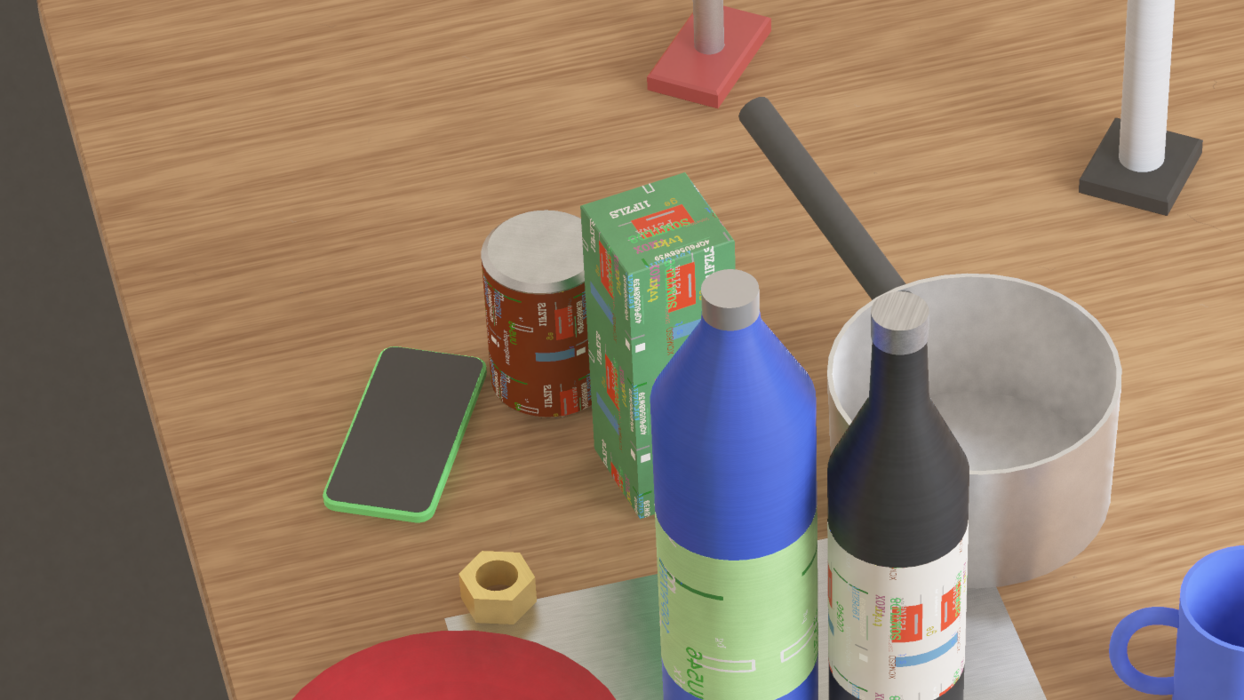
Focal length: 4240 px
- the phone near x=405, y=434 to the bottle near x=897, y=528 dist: 0.42 m
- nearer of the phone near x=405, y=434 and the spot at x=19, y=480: the phone near x=405, y=434
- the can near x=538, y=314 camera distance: 2.51 m
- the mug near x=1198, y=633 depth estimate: 2.30 m
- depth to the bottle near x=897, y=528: 2.24 m
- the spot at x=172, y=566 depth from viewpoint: 3.60 m
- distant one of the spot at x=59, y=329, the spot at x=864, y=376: the spot at x=59, y=329
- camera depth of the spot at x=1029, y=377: 2.55 m
